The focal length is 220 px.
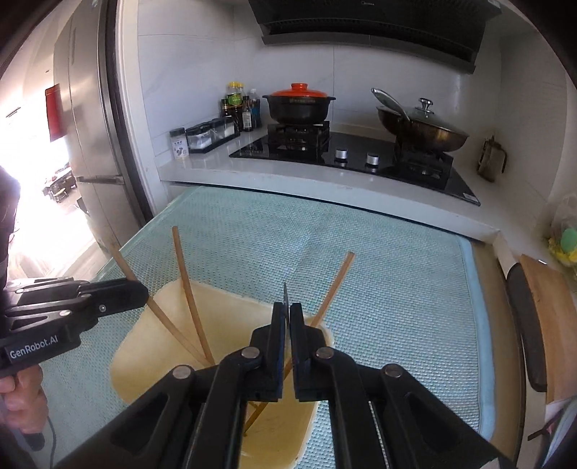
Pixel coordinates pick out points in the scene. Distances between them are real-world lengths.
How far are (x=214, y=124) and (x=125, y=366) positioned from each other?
0.81m

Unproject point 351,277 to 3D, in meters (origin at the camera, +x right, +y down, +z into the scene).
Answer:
(0.108, 0.045, 0.344)

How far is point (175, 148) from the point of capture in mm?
623

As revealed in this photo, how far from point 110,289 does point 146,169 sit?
2.145 ft

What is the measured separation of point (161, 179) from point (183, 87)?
14.33 inches

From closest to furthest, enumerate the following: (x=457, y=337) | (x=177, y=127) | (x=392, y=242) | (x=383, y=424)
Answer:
(x=383, y=424) < (x=457, y=337) < (x=392, y=242) < (x=177, y=127)

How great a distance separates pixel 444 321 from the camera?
0.27 m

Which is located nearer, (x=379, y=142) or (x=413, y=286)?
(x=413, y=286)

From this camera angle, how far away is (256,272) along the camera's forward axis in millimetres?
361

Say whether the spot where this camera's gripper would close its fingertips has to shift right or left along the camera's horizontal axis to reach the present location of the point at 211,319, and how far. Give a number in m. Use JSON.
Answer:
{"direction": "left", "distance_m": 0.067}

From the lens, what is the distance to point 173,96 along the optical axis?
56.8 cm

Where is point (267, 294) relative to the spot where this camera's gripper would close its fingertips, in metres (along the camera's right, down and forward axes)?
(-0.027, 0.031, 0.200)

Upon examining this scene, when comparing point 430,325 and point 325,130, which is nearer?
point 430,325

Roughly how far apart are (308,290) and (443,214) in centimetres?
35.7

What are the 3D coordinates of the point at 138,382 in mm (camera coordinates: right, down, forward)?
(-131, 119, 139)

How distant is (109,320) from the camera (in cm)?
28.0

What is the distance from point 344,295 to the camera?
1.051 feet

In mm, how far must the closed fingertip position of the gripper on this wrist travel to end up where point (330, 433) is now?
180

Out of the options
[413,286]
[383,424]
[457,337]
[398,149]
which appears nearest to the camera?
[383,424]

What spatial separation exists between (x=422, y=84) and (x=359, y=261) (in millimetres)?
858

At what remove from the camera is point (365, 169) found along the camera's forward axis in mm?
525

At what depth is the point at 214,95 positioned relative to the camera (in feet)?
2.48

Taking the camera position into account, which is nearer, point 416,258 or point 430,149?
point 416,258

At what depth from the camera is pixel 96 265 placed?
1616 mm

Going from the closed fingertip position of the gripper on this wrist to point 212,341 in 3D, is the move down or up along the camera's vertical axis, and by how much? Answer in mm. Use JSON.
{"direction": "down", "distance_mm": 48}

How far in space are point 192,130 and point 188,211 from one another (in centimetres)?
34.9

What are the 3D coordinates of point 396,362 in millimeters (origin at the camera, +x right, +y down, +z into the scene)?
(145, 146, 236)
